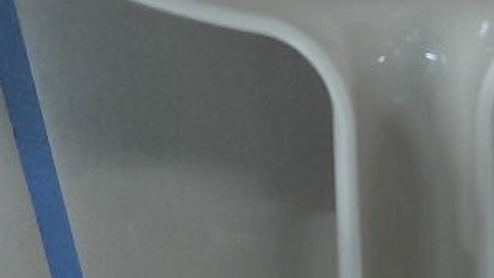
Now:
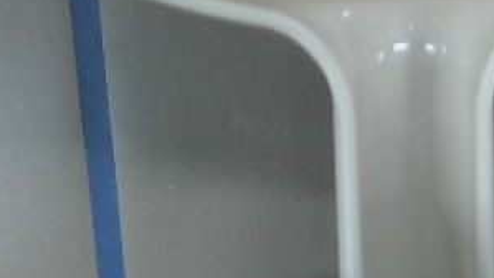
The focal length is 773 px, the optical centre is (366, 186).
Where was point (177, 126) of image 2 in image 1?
[153, 250]
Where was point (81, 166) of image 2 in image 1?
out of view
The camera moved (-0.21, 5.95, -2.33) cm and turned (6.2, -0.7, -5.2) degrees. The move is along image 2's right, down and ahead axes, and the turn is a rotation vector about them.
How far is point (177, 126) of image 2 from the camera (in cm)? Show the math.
In image 1: (153, 250)
Lens distortion: small
Without the rotation = (153, 250) rotated by (-6.2, 0.7, 5.2) degrees = (152, 315)
Shift in y = 315 − 126 = 189 px
Pixels from centre = 315 − 186 = 129 px
Depth = (focal length × move down − pixels from centre × move ahead) ÷ shift = (773 × 5.95 − 129 × (-2.33)) ÷ 189 = (4599.35 − (-300.57)) ÷ 189 = 4899.92 ÷ 189 = 25.9 cm
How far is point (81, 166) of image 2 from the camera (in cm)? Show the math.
In image 1: out of view, so can't triangulate
Estimated depth ≈ 26.4 cm
